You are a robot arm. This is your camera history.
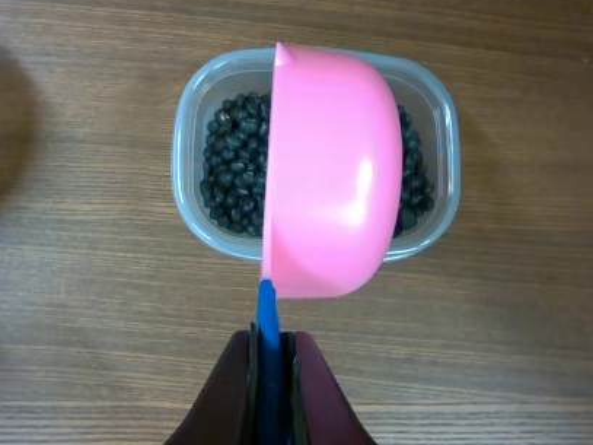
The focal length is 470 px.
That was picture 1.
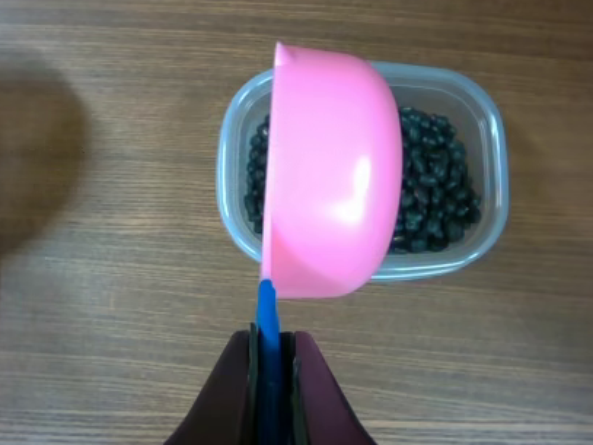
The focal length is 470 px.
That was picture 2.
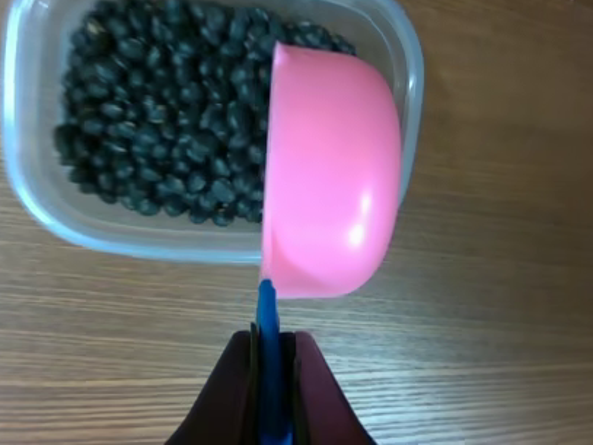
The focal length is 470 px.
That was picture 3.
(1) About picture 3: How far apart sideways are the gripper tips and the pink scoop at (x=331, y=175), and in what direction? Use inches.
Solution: right by 0.5
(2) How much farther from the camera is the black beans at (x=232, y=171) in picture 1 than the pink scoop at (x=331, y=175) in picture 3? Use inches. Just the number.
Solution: 6.9
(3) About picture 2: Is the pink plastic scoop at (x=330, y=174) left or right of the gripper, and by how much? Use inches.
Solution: right by 0.5
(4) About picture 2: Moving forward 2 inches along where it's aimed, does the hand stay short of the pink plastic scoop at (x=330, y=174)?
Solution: no
